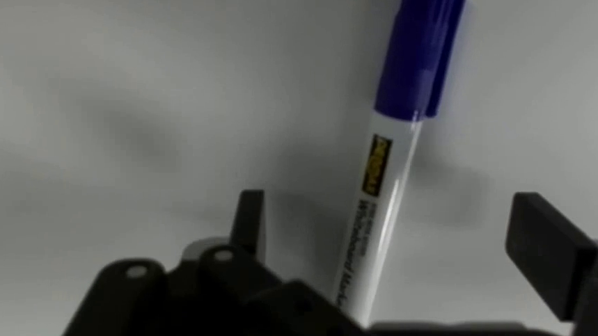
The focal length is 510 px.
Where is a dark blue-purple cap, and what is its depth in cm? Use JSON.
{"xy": [430, 10], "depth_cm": 14.1}
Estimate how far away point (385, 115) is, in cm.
15.1
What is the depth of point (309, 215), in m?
0.178
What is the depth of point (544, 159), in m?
0.168
